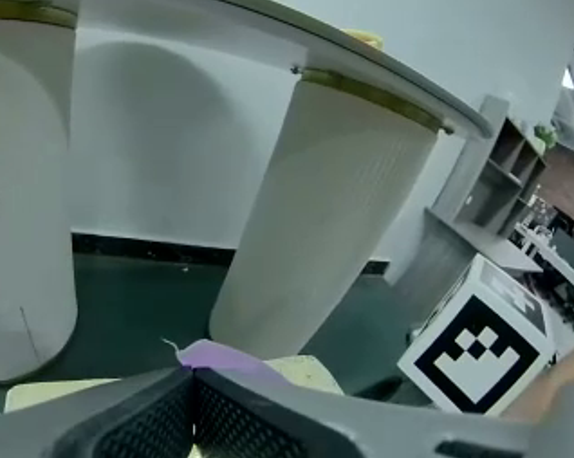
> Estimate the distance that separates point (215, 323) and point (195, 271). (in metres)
approx. 0.291 m
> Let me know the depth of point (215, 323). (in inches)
approx. 28.6 in
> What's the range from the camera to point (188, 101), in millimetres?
approx. 690 mm
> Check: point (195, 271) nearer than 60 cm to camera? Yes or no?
no
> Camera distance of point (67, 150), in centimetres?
approx. 35.0 cm
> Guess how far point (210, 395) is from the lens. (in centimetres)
approx. 8.9 cm
